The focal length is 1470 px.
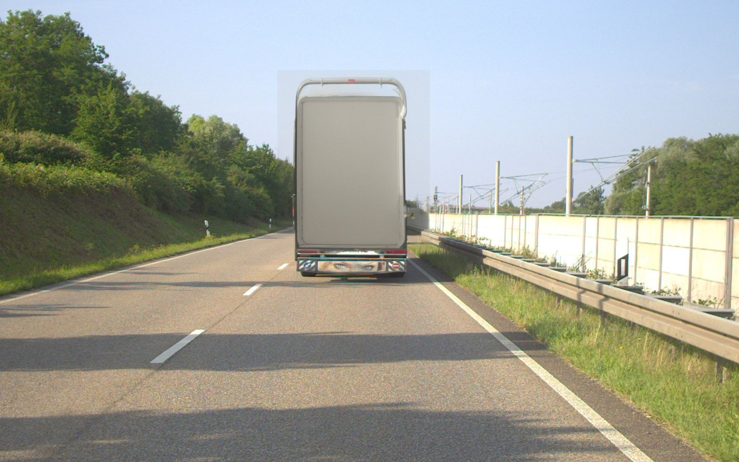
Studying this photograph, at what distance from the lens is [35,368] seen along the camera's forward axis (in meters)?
14.1

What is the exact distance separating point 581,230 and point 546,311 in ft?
185

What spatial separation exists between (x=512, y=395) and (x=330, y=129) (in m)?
18.3

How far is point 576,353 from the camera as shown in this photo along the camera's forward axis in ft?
49.6

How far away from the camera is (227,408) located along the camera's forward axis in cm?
1145

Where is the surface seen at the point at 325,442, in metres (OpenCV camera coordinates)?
(-0.29, 1.39, 9.72)

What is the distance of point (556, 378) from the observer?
13512 millimetres

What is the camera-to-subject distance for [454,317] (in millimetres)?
21422

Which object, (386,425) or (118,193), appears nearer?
(386,425)

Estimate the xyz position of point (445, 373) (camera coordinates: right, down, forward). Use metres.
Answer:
(0.72, 1.35, 13.98)

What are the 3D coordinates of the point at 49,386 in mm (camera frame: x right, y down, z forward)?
(-2753, 1326, 12651)

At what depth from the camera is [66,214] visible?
51883 millimetres

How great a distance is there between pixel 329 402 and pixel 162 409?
4.37 ft

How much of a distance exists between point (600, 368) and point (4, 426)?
5.74m

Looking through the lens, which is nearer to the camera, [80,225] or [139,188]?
[80,225]

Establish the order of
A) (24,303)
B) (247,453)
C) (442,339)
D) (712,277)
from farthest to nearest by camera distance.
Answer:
1. (712,277)
2. (24,303)
3. (442,339)
4. (247,453)

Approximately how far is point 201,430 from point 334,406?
1.62m

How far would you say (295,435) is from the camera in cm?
1009

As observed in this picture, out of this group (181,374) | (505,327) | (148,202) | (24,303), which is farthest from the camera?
(148,202)

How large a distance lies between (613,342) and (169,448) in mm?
7598

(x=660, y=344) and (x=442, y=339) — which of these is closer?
(x=660, y=344)

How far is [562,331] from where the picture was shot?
679 inches

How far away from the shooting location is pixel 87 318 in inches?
803
